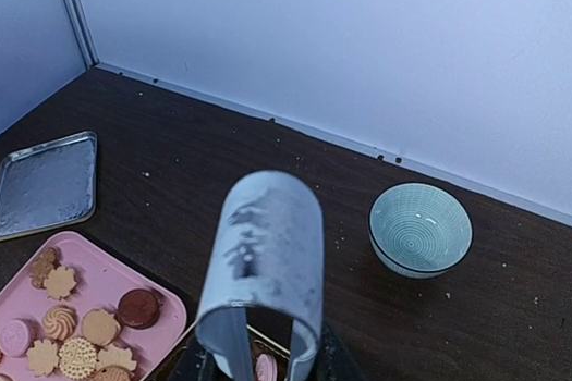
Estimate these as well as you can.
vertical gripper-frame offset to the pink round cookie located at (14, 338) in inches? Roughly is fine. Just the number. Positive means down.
9
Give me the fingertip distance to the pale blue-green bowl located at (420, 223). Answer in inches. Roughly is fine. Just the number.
13
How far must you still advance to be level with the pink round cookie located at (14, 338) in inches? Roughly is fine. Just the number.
5
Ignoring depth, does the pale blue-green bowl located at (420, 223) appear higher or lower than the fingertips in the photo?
higher
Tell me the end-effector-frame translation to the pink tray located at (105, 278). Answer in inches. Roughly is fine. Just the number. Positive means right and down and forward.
[-7, 8, 9]
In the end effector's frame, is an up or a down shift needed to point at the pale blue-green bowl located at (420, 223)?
down
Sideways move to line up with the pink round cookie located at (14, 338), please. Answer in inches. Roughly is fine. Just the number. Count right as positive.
-11
